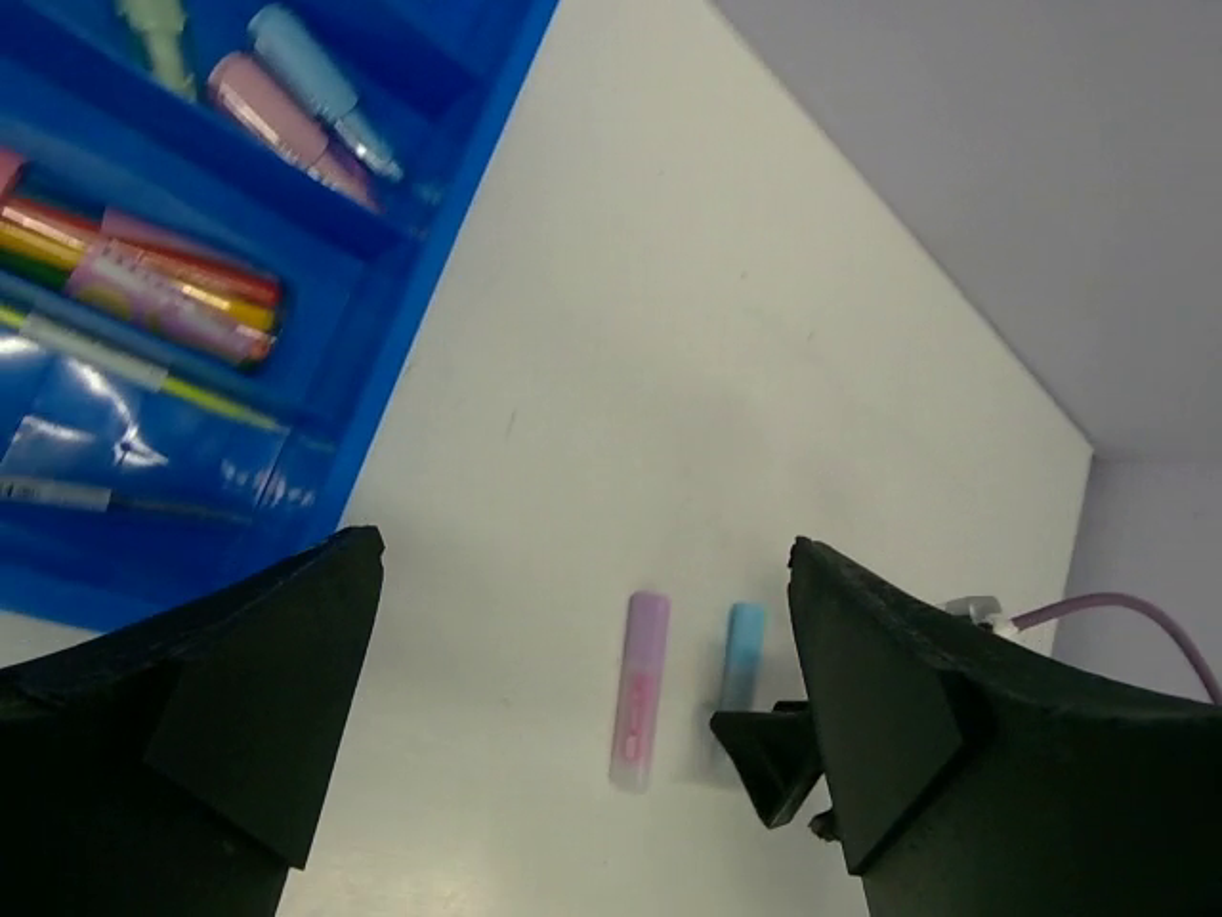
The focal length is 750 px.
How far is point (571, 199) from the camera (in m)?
0.427
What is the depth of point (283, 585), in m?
0.110
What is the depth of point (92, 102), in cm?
28.1
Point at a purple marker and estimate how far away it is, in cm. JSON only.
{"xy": [646, 610], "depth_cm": 45.2}
